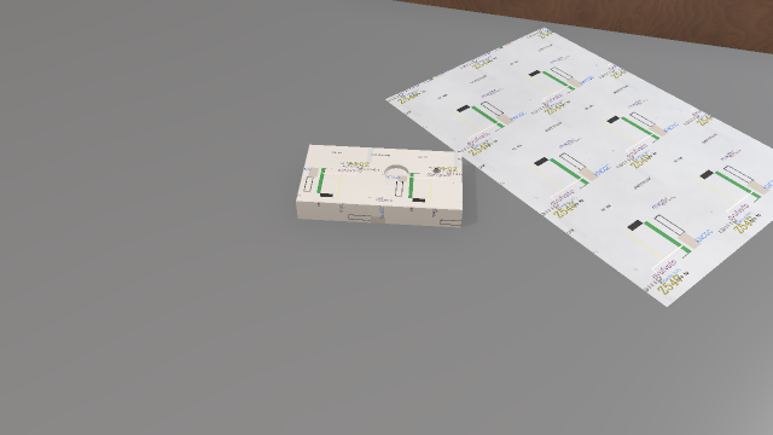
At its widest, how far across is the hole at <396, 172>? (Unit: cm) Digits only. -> 2
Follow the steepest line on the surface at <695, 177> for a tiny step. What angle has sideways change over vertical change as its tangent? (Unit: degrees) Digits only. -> 90
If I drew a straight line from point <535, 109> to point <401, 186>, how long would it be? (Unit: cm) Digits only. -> 17
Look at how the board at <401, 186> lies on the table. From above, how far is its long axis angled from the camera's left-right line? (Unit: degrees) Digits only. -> 4
